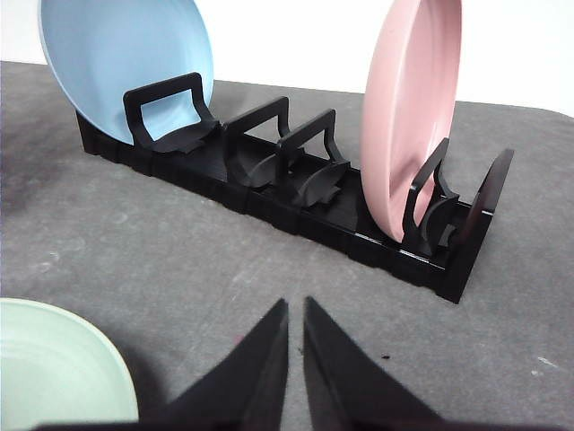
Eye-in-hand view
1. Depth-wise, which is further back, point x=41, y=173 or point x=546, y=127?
Comparing point x=41, y=173 with point x=546, y=127, the object at greater depth is point x=546, y=127.
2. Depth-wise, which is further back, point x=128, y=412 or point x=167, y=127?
Comparing point x=128, y=412 with point x=167, y=127, the object at greater depth is point x=167, y=127.
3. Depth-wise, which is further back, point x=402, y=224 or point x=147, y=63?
Comparing point x=402, y=224 with point x=147, y=63, the object at greater depth is point x=147, y=63.
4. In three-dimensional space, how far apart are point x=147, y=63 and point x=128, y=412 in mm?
The direct distance between point x=147, y=63 and point x=128, y=412 works out to 372mm.
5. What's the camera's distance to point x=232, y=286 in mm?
Point x=232, y=286 is at a depth of 290mm.
